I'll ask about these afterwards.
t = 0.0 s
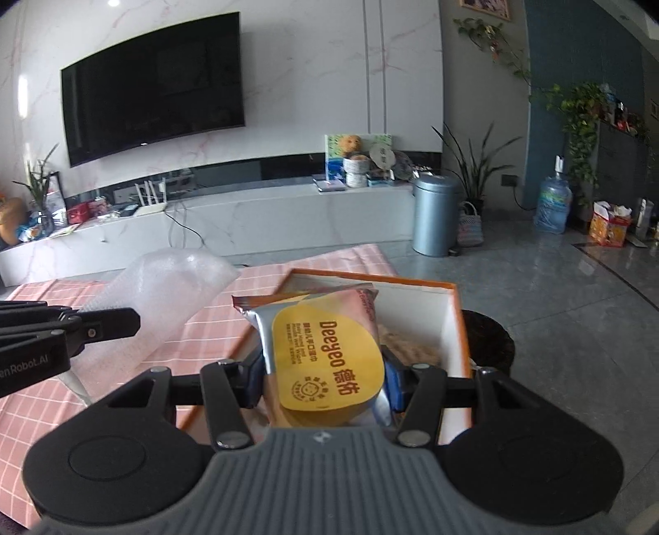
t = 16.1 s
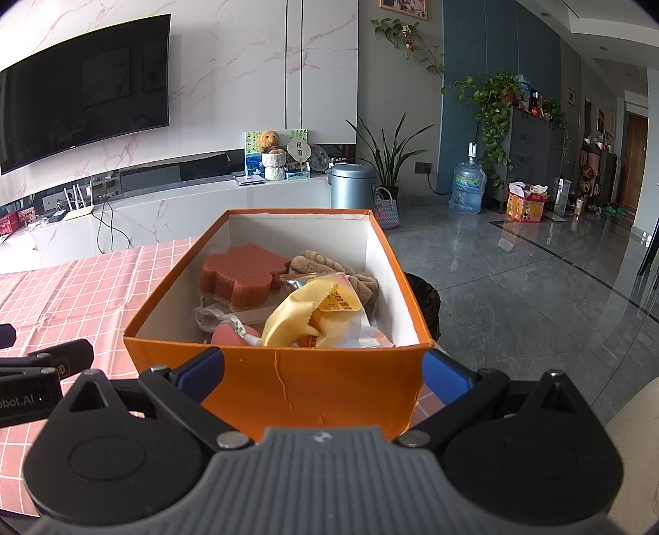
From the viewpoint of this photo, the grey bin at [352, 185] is 1.6 meters away.
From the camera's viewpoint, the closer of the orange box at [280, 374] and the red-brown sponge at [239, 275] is the orange box.
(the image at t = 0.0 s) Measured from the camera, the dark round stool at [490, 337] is 0.7 meters away.
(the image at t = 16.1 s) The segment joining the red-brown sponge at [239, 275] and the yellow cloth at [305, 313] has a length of 0.1 meters.
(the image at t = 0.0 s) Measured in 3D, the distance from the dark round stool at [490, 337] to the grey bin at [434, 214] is 0.9 meters.
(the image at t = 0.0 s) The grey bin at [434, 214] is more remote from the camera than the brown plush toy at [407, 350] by 1.1 meters.
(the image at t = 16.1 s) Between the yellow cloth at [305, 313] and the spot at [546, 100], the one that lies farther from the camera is the spot at [546, 100].
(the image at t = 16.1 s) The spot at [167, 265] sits 0.5 meters from the camera.
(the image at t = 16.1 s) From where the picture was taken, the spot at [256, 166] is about 1.8 meters away.
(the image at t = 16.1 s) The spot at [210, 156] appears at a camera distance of 1.6 meters.
